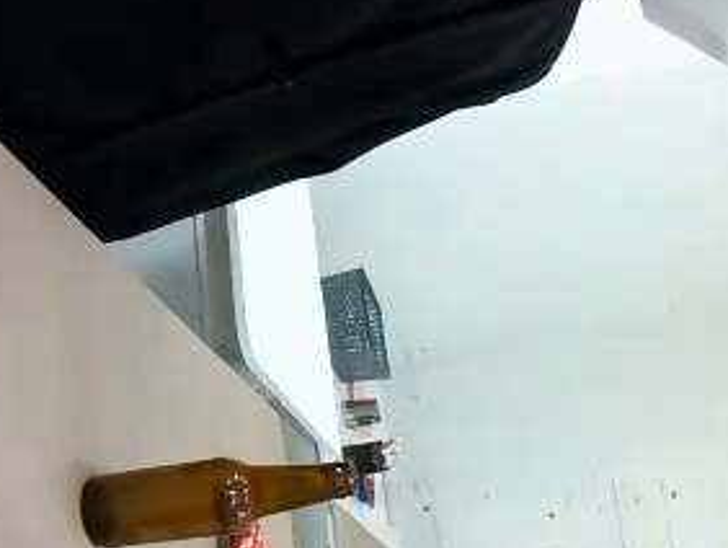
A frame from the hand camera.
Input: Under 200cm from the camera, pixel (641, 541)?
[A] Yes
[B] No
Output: B
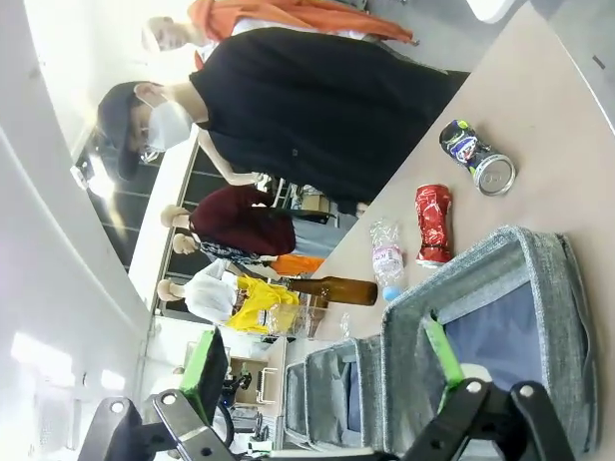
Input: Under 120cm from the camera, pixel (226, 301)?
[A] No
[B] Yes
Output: A
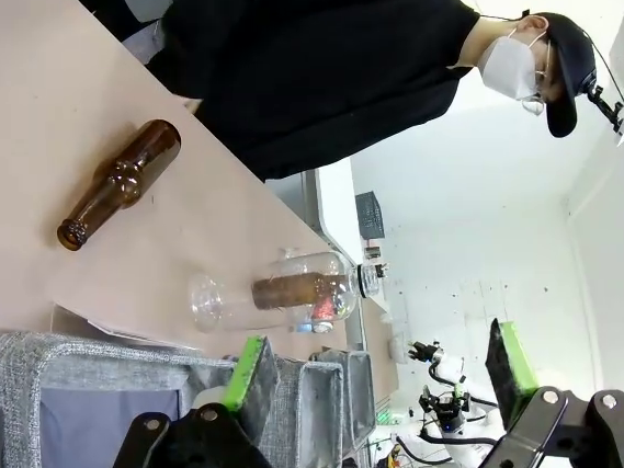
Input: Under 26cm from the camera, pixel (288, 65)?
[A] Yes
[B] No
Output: B
